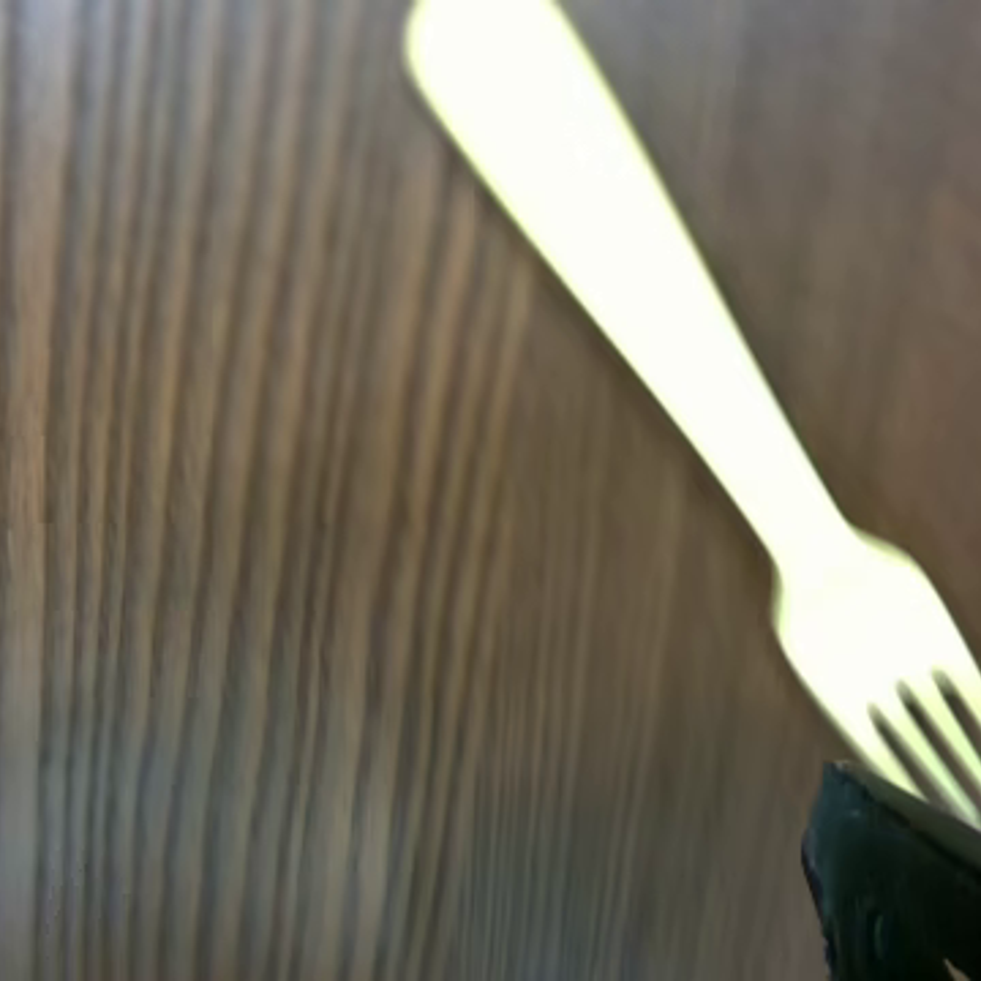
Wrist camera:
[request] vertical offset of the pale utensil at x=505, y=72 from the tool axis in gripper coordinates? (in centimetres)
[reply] Shift 7.1 cm up.
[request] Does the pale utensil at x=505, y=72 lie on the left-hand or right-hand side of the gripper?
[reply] Looks like right.
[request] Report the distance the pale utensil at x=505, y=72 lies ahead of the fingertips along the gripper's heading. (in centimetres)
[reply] 7.7 cm more.
